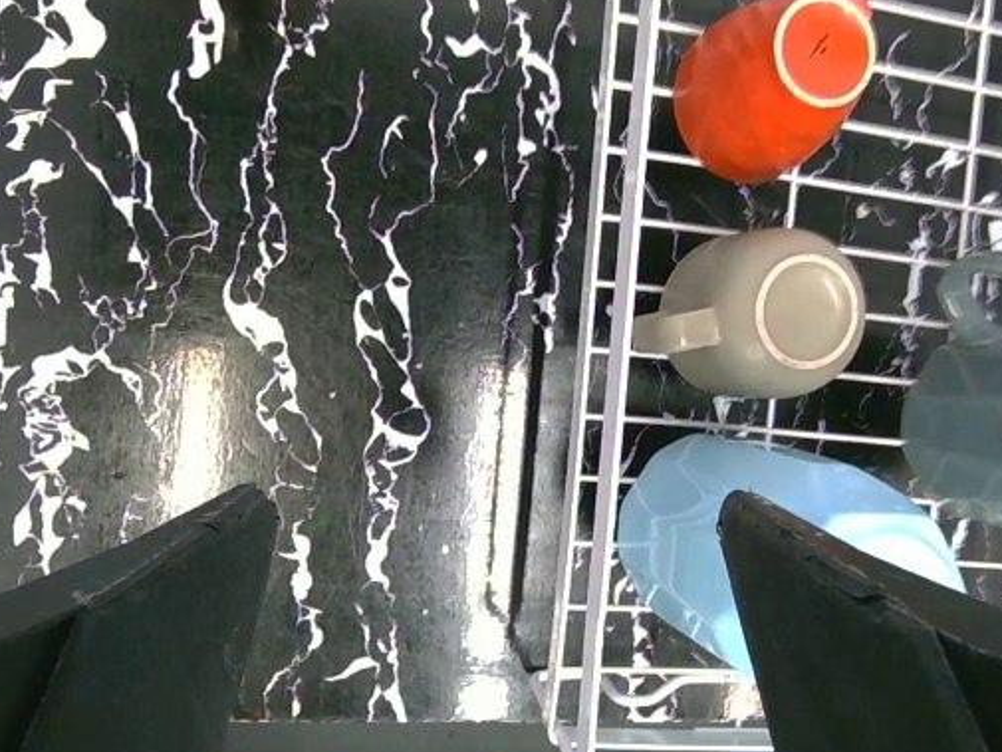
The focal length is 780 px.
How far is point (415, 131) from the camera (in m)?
0.335
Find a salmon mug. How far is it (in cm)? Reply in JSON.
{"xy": [778, 72], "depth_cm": 25.7}
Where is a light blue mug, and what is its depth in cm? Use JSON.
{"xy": [669, 514], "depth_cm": 28.6}
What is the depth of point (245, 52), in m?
0.320
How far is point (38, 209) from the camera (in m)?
0.310
